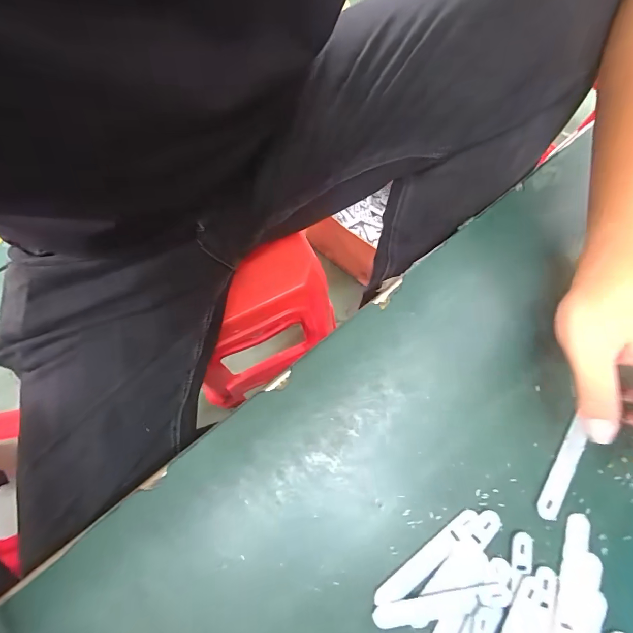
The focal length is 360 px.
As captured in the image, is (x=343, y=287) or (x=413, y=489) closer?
(x=413, y=489)

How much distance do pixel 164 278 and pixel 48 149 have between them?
0.219 meters

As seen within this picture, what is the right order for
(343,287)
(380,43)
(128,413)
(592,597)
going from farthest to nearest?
1. (343,287)
2. (128,413)
3. (380,43)
4. (592,597)

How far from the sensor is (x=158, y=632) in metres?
0.250

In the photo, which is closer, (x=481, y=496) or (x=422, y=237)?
(x=481, y=496)

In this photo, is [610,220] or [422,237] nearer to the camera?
[610,220]

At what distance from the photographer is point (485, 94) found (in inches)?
11.59

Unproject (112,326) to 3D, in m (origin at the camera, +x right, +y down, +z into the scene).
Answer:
(-0.218, 0.011, 0.384)

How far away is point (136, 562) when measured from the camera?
0.260m

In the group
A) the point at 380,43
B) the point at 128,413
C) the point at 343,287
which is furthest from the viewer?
the point at 343,287

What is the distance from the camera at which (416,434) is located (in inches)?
11.27

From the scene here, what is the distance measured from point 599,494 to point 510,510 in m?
0.072

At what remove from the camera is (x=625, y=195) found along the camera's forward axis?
0.846 feet

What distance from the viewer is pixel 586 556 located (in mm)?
262

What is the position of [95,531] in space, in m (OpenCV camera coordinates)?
(-0.162, 0.158, 0.264)

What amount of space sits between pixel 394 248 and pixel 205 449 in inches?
12.25

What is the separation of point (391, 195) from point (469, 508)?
1.072 ft

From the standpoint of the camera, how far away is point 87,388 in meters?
0.367

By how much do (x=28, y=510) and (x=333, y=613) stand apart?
0.321 metres

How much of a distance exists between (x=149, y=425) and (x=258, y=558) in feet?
0.681

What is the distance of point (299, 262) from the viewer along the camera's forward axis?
0.561 m

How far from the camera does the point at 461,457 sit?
282 mm

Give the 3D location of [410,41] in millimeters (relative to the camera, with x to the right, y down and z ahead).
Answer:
(79, -230, 301)
